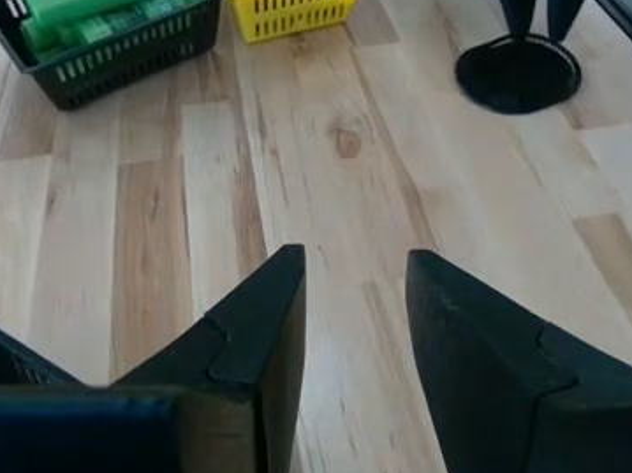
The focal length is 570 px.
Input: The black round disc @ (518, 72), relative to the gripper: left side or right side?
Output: right
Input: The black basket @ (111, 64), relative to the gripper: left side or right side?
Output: left
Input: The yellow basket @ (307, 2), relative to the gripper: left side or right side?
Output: left
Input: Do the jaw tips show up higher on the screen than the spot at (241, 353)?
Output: yes
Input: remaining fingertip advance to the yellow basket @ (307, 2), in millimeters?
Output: 362 mm
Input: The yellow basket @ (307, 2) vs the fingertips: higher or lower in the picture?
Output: higher
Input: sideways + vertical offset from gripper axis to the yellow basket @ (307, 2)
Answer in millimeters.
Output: left by 12 mm, up by 37 mm
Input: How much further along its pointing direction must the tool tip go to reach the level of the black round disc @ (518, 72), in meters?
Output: 0.330 m
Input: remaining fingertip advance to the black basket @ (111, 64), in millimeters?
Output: 305 mm
